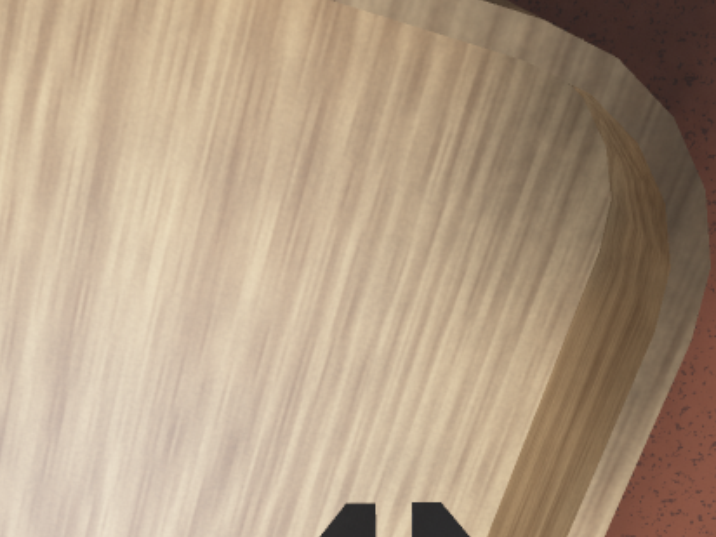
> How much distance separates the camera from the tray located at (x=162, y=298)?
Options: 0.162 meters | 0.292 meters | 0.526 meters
0.162 meters
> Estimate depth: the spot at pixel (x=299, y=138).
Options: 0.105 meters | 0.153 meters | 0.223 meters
0.153 meters
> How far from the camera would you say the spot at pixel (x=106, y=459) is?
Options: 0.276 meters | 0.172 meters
0.172 meters
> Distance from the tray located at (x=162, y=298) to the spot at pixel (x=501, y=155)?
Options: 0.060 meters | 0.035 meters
0.060 meters
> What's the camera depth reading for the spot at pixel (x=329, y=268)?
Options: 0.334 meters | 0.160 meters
0.160 meters
